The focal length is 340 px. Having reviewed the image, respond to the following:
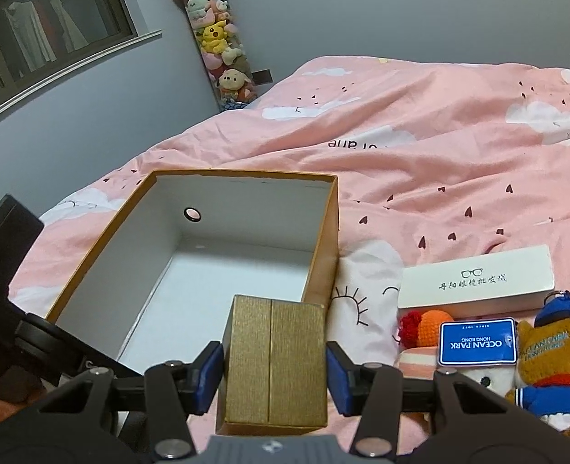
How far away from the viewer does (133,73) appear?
5.065 feet

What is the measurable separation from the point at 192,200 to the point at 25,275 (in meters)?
0.248

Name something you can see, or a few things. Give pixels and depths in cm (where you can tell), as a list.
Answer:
- gold ribbed box (273,367): 12.0 cm
- pink cloud-print cover (463,153): 44.3 cm
- white glasses case (477,281)
- orange knitted toy (427,322): 27.4 cm
- blue card (479,342): 21.1 cm
- brown plush bear (557,367): 14.8 cm

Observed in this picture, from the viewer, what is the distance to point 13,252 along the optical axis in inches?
5.78

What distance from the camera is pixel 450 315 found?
0.283m

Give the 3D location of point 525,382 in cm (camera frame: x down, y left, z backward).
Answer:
(9.1, -15.7, -16.4)

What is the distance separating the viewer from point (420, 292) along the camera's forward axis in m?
0.310

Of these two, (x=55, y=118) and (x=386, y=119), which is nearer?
(x=386, y=119)

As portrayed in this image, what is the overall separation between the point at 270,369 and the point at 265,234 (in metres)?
0.297

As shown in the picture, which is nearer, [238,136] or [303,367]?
[303,367]

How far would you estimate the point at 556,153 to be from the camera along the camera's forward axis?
1.388 ft

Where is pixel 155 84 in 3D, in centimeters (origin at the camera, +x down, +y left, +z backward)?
(-83.3, 70.1, -168.6)

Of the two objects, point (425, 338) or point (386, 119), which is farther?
point (386, 119)

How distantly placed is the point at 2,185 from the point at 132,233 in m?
1.161

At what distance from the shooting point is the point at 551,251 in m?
0.259

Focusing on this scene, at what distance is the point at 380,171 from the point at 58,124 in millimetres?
1398

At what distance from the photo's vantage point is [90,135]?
1.377 m

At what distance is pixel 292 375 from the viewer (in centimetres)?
12.0
